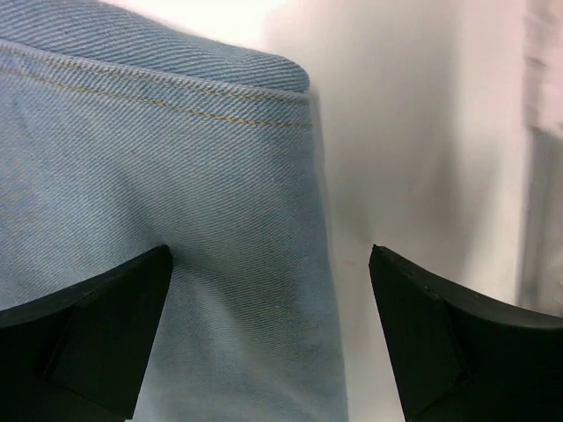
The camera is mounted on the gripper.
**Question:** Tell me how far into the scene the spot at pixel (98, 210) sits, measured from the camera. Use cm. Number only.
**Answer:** 13

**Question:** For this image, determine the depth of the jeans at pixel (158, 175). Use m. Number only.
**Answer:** 0.13

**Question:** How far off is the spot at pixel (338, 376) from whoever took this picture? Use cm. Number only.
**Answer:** 19

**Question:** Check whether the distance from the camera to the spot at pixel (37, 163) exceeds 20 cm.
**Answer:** nope

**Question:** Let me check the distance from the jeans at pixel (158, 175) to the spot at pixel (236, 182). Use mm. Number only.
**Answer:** 29

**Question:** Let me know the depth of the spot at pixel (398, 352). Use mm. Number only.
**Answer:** 113

